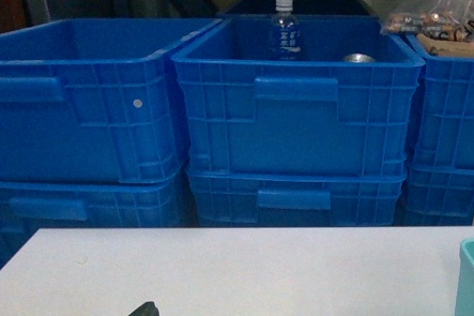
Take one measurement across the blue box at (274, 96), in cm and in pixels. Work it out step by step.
Actual size ~ 28.7 cm
Opposite edges: (185, 96), (409, 98)
Size in pixels = sqrt((409 - 185)**2 + (98 - 96)**2) = 224 px
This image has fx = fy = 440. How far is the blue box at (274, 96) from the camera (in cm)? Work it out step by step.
Distance from the camera = focal length * actual size / size in pixels = 440 * 28.7 / 224 = 56.4 cm
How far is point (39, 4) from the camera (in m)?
0.866
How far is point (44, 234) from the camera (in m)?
0.569
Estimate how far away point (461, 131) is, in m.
0.609
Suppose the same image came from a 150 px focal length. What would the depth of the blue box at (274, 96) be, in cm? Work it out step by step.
Distance from the camera = focal length * actual size / size in pixels = 150 * 28.7 / 224 = 19.2 cm
